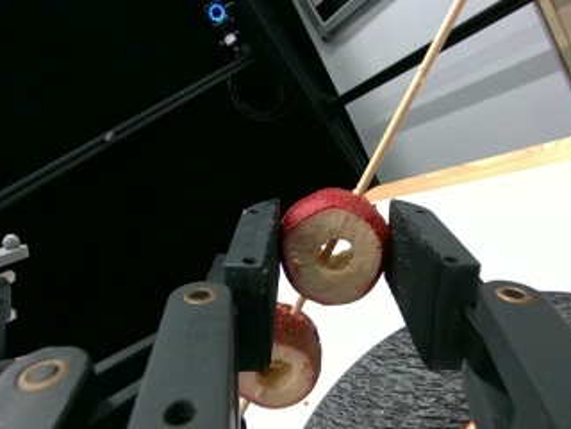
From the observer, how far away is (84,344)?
117.4cm

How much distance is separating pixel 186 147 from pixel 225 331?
4.583 ft

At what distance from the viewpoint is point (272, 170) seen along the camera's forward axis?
1575 mm

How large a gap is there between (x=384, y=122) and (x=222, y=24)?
0.822 meters

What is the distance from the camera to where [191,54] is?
1438 millimetres

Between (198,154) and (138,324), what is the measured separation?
2.003ft

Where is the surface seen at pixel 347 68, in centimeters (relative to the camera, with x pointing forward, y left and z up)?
(172.4, -27.8, 65.3)

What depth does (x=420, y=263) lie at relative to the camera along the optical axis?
8.5cm

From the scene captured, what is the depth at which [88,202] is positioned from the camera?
47.52 inches

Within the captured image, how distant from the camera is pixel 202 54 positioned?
146.2 centimetres

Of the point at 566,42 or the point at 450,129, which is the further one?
the point at 450,129

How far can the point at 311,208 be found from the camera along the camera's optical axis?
0.107 meters

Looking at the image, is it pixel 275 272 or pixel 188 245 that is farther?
pixel 188 245

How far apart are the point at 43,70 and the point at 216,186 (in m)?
0.627

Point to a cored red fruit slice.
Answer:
(332, 256)

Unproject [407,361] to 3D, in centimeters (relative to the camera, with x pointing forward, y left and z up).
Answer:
(23.2, -7.5, -9.0)

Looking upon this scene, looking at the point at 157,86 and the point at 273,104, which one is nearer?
the point at 157,86

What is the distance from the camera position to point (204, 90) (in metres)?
1.425
